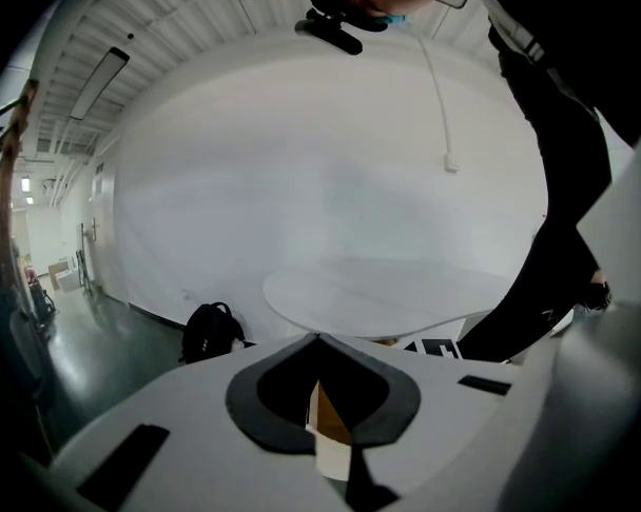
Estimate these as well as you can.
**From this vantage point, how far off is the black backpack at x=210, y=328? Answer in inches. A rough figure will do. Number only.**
30

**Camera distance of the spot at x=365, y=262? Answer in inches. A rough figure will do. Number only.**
29

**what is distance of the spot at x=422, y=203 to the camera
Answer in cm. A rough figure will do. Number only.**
76

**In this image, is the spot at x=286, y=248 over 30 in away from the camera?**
Yes.

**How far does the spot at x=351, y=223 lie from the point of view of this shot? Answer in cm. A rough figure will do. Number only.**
83

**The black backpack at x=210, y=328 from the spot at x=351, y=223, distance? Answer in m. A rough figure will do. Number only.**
0.99

